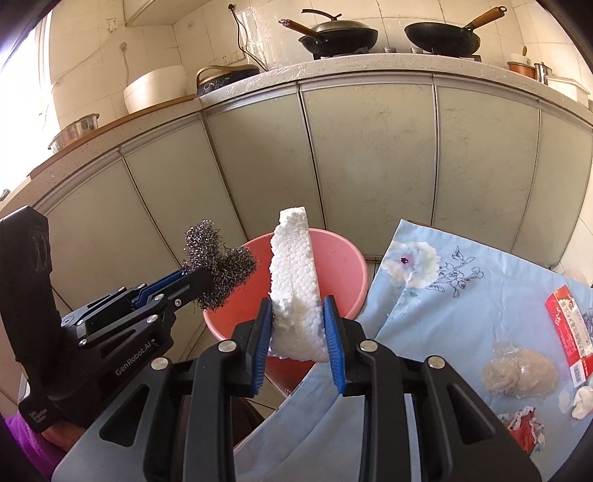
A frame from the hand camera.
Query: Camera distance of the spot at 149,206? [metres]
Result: 0.563 m
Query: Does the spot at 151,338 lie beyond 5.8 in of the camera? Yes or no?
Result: no
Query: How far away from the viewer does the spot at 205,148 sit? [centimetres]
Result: 75.0 cm
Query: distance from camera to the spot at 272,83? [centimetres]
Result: 56.6 cm
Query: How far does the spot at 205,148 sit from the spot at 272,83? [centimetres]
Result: 34.8 cm
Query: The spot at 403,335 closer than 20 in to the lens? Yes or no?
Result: yes
